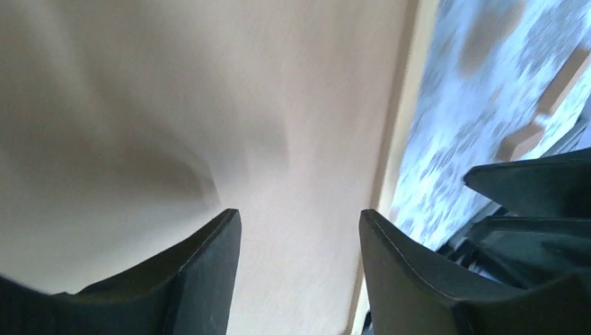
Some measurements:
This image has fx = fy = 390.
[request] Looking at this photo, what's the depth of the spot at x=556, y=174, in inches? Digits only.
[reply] 8.6
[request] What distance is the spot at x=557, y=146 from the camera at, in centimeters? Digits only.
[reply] 55.9
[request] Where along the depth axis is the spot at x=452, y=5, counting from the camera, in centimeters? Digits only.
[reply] 21.0
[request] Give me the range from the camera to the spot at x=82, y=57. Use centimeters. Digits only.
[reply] 10.2
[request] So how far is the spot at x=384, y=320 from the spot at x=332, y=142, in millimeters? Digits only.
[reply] 99
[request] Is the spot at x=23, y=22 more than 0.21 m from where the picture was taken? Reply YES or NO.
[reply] NO
